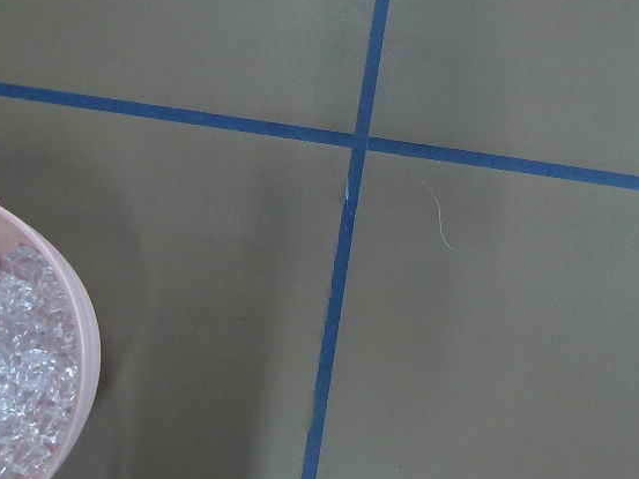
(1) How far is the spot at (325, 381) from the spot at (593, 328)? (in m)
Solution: 0.192 m
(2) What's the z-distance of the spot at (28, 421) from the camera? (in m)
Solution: 0.327 m
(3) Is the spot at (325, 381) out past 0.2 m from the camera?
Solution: yes
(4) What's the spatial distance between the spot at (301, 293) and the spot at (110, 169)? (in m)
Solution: 0.165 m
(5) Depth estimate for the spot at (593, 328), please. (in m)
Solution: 0.374 m
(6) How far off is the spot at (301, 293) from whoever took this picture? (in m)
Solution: 0.378 m
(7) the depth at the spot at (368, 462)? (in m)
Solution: 0.366 m
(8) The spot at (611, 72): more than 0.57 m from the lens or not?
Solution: no
